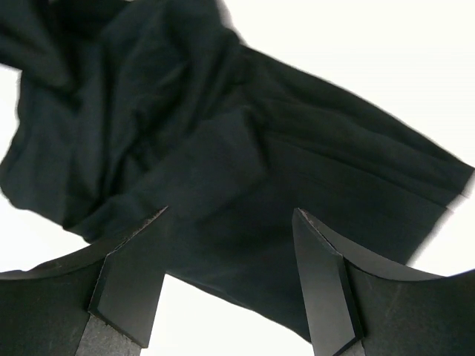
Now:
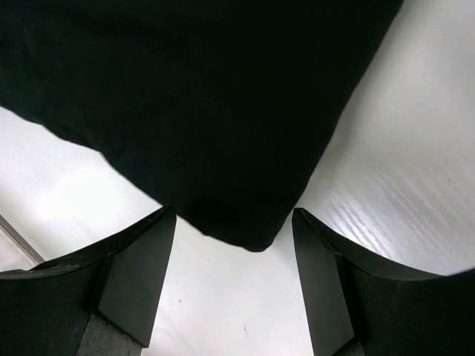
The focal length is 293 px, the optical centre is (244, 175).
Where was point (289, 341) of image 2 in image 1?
out of view
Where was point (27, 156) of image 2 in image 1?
hidden
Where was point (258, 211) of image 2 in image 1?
hidden
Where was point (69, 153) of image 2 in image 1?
hidden
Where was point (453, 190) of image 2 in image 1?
hidden
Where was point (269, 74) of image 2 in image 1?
hidden
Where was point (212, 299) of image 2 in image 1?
out of view
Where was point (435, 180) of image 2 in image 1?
hidden
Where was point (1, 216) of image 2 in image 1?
out of view
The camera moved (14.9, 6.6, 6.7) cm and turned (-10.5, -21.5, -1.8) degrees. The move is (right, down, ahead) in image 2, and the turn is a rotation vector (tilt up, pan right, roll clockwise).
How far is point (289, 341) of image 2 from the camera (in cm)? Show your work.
In image 1: out of view, so can't triangulate
Depth by eye ≈ 24.2 cm
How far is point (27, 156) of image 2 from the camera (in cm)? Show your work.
In image 1: hidden, so can't triangulate
Depth by eye ≈ 29.3 cm
